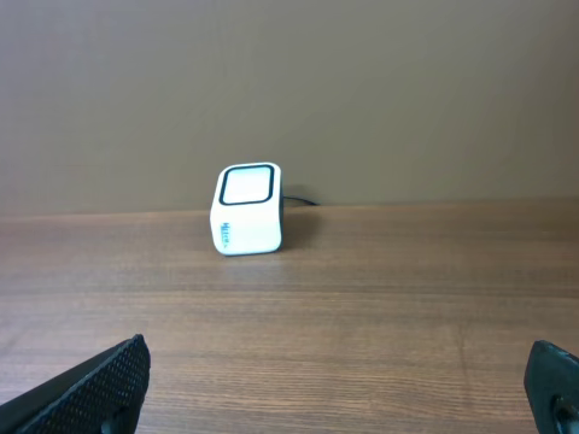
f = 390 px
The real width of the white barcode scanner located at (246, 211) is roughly 3.6 in.
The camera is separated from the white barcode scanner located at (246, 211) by 19.7 in.
